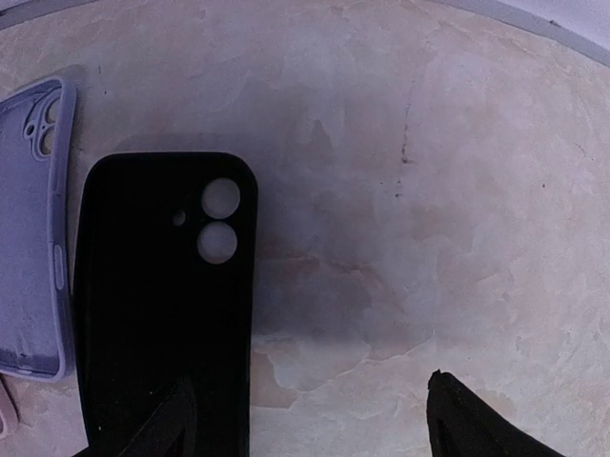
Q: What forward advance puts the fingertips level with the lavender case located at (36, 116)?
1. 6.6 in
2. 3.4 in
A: 2
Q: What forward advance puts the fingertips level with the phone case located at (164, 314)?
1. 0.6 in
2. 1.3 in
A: 2
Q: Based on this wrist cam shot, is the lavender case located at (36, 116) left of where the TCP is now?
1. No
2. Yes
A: 2
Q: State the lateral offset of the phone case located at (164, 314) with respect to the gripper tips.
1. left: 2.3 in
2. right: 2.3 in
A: 1
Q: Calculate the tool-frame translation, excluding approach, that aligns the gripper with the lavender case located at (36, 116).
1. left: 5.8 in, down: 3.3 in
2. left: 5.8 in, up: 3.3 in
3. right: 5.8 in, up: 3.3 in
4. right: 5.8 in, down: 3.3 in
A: 2
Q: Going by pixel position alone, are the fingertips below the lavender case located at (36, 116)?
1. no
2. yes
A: 2
